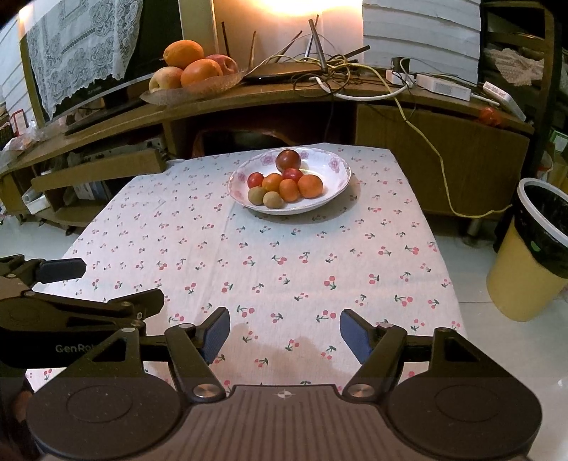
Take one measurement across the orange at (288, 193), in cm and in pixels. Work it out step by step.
True span ≈ 3.4 cm
Opposite edges: (284, 179), (292, 202)
Apparent span = sqrt((292 - 284)^2 + (202 - 179)^2) = 24 px
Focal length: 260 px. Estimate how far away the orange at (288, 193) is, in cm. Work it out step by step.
Depth = focal length * true span / apparent span = 260 * 3.4 / 24 = 36.8 cm
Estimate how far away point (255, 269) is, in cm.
29.8
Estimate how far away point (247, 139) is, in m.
0.59
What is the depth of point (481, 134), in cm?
40.3
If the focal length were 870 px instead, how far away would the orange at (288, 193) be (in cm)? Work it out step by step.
Depth = focal length * true span / apparent span = 870 * 3.4 / 24 = 123.2 cm
